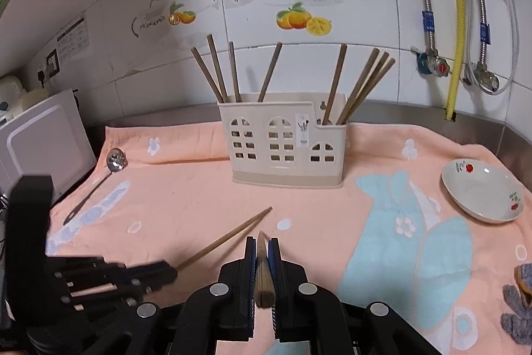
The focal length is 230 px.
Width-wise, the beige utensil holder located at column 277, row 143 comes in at 18.8 centimeters.
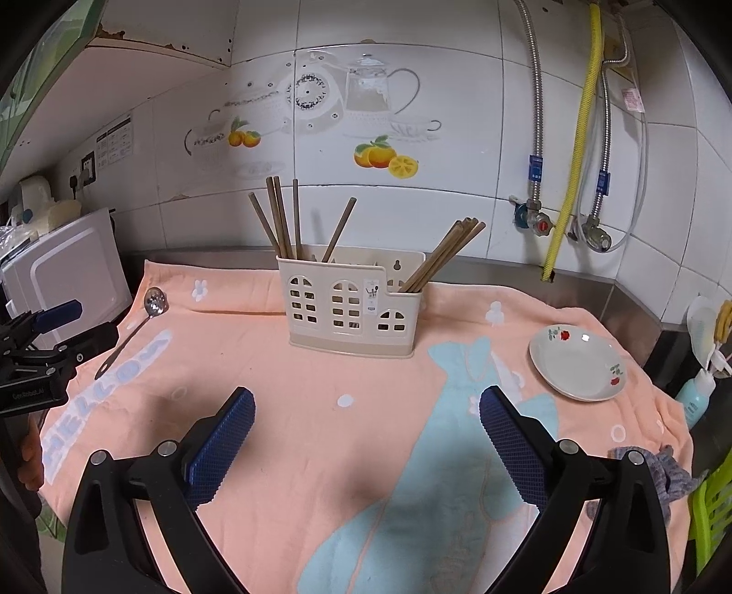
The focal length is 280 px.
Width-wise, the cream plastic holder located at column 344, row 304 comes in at 18.8 centimeters.
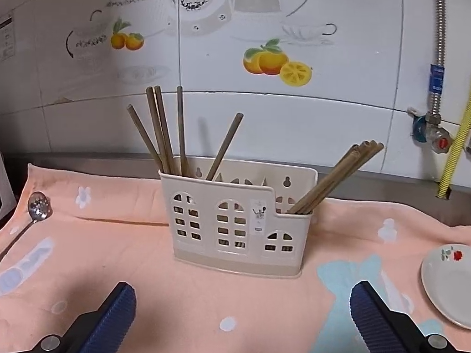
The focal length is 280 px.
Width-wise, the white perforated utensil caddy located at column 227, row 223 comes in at 18.7 centimeters.
